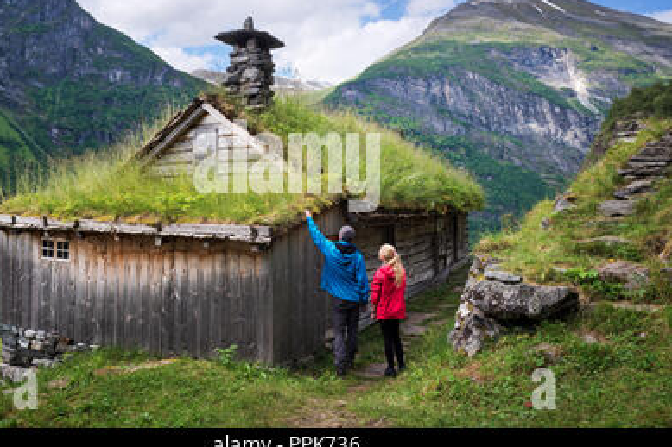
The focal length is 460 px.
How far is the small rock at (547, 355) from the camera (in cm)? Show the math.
Opposite edges: (533, 352), (562, 352)
True size ≈ 34.2 cm
Size in the image = 562 - 533 = 29 px
Depth = focal length · true size / size in the image = 460 · 34.2 / 29 = 542.5 cm
